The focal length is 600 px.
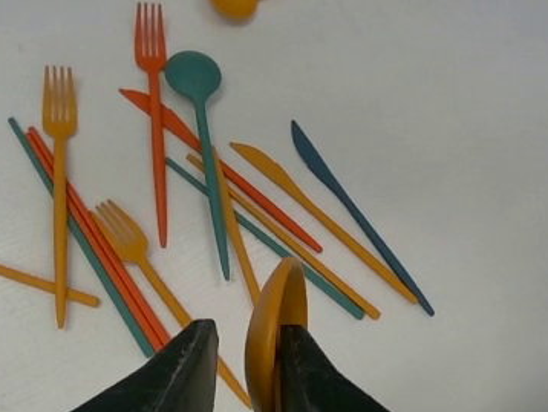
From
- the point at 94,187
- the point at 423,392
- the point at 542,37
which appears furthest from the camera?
the point at 542,37

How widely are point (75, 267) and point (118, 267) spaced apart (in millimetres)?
28

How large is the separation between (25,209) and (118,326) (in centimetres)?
10.0

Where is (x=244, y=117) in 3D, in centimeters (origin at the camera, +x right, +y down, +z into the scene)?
(-2.3, -6.6, 46.1)

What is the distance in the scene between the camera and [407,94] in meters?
0.510

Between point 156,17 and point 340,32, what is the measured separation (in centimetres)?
14.9

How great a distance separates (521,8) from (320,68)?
218 millimetres

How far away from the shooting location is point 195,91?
0.444 m

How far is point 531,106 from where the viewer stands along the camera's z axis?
54.7 centimetres

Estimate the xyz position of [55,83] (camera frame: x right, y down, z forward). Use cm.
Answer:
(-15.2, -8.5, 42.5)

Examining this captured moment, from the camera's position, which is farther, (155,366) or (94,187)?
(94,187)

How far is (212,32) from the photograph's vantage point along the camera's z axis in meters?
0.470

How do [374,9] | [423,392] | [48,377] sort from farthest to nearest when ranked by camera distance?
[374,9] → [423,392] → [48,377]

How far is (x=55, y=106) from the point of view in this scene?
421 mm

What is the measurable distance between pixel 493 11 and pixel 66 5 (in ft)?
1.208

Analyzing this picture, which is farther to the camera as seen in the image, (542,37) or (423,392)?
(542,37)

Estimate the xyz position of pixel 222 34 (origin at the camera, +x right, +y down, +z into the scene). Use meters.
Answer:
(-0.039, -0.130, 0.473)

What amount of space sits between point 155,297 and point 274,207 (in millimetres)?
109

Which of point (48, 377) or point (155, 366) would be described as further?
point (48, 377)

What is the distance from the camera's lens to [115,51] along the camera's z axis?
1.457 feet

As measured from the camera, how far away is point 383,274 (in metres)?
0.460

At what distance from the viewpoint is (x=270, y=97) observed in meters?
0.472

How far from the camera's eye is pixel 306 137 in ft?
1.550
